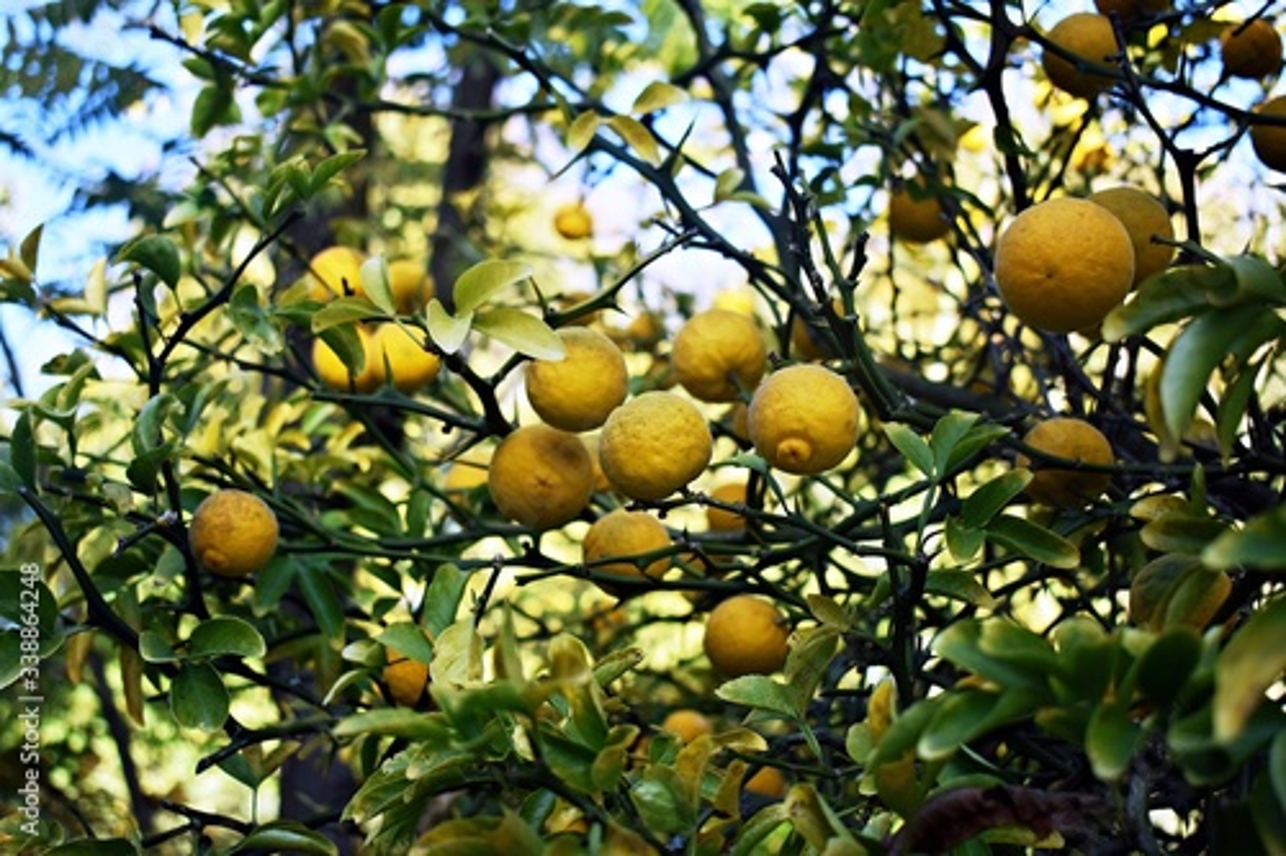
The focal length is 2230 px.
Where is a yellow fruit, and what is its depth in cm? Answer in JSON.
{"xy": [1063, 266], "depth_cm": 74.0}
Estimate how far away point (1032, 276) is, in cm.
74.7
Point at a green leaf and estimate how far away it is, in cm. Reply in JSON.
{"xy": [1166, 299], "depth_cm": 62.8}
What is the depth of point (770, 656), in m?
0.88
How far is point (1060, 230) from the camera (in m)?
0.74
